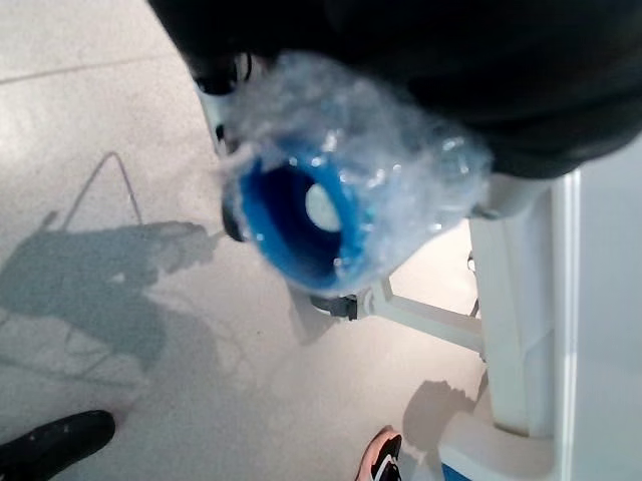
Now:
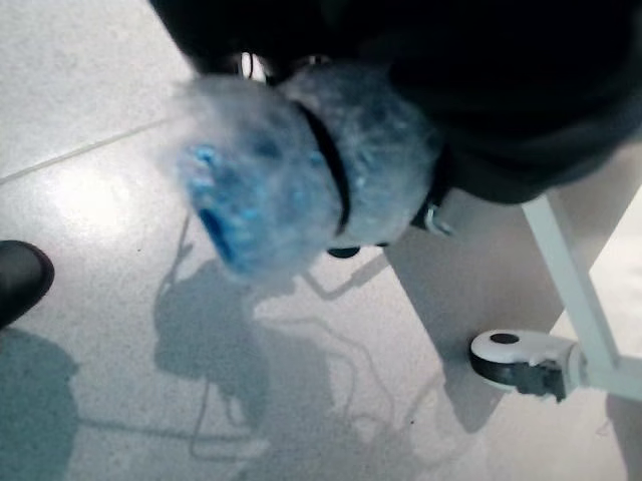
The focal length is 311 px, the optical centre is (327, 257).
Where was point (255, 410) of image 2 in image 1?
[132, 310]
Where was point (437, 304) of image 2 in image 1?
hidden
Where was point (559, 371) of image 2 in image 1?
[355, 301]
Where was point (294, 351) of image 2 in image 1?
[169, 271]
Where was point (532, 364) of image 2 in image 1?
[341, 296]
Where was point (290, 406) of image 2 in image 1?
[162, 311]
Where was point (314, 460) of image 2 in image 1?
[178, 350]
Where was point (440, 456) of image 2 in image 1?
[279, 359]
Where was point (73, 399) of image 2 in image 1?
out of view
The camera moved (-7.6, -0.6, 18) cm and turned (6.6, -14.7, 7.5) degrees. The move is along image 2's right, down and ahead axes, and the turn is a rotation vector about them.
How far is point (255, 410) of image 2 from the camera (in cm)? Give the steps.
In image 1: (132, 310)
Lens distortion: small
Corrected for the turn = (132, 310) rotated by (-6.6, 14.7, -7.5) degrees = (235, 358)
Parallax in y = 358 - 410 = -52 px
Pixels from centre = 358 - 257 = 101 px
Depth = (focal length * move down - pixels from centre * move ahead) / parallax = (311 * (-0.6) - 101 * 18) / (-52) = (-186.6 - 1818) / (-52) = -2004.6 / (-52) = 38.5 cm
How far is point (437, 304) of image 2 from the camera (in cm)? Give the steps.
In image 1: hidden, so can't triangulate
Depth: about 52.6 cm
